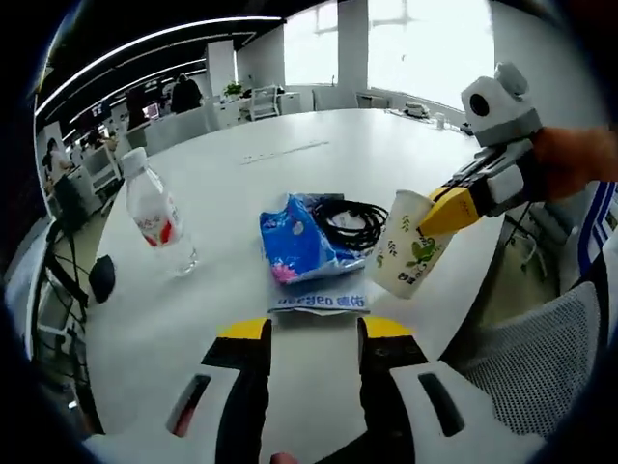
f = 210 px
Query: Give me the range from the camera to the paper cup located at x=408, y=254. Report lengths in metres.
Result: About 0.150 m.
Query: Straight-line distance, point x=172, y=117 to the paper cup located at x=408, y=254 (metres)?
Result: About 1.209 m.
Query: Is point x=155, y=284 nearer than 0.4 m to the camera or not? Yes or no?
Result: Yes.
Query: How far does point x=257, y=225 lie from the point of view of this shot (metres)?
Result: About 0.314 m.
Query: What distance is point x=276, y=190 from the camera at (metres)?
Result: About 0.394 m.
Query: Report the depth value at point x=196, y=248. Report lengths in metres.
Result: About 0.274 m.
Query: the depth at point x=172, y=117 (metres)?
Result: About 0.766 m.
